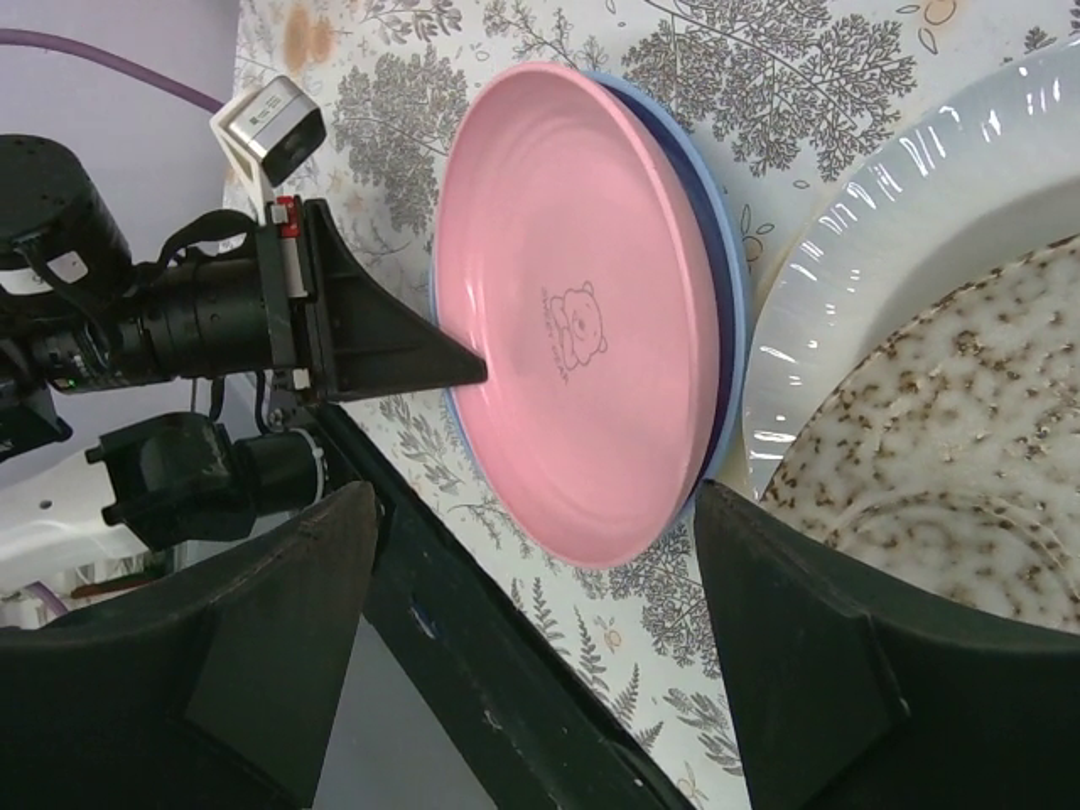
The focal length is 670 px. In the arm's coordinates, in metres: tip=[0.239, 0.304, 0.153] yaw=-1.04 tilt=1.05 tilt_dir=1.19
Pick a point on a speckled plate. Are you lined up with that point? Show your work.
Speckled plate: at (971, 448)
Where the gripper would land if lowered straight down: (743, 449)
Error right in the picture ~ 0.061 m
Error up in the picture ~ 0.007 m
Picture right, in the arm's axes = (cos(yaw), sin(yaw)) = (cos(-1.04), sin(-1.04)) = (0.506, -0.862)
Picture up, in the arm's axes = (-sin(yaw), cos(yaw)) = (0.862, 0.506)
Move = error right * picture right + error up * picture up = 0.061 * (0.506, -0.862) + 0.007 * (0.862, 0.506) = (0.037, -0.049) m
Target = tip + move = (0.239, 0.304) + (0.037, -0.049) = (0.276, 0.255) m
Distance to move = sqrt(0.037**2 + (-0.049)**2) = 0.061 m
Lined up (within 0.02 m)? 0.061 >= 0.02, so no
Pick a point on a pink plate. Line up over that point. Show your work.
Pink plate: at (574, 321)
Where the gripper would land if lowered straight down: (743, 449)
Error right in the picture ~ -0.099 m
Error up in the picture ~ 0.043 m
Picture right, in the arm's axes = (cos(yaw), sin(yaw)) = (cos(-1.04), sin(-1.04)) = (0.506, -0.862)
Picture up, in the arm's axes = (-sin(yaw), cos(yaw)) = (0.862, 0.506)
Move = error right * picture right + error up * picture up = -0.099 * (0.506, -0.862) + 0.043 * (0.862, 0.506) = (-0.013, 0.107) m
Target = tip + move = (0.239, 0.304) + (-0.013, 0.107) = (0.226, 0.411) m
Distance to move = sqrt((-0.013)**2 + 0.107**2) = 0.108 m
Lined up before the move (within 0.02 m)? 0.108 >= 0.02, so no
